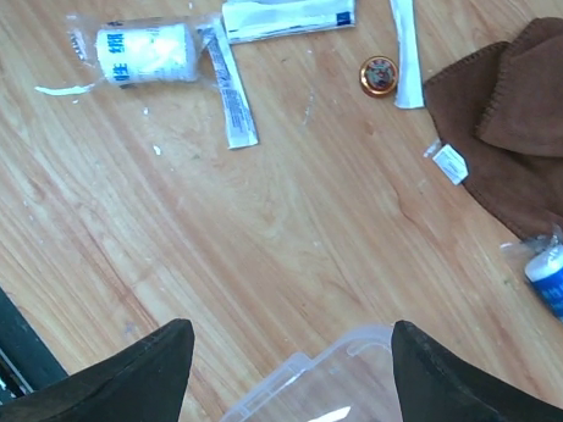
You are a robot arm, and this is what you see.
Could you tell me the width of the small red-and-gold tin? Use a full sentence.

The small red-and-gold tin is roughly 24 mm across.

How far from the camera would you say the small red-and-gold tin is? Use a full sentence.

From the lens, the small red-and-gold tin is about 310 mm away.

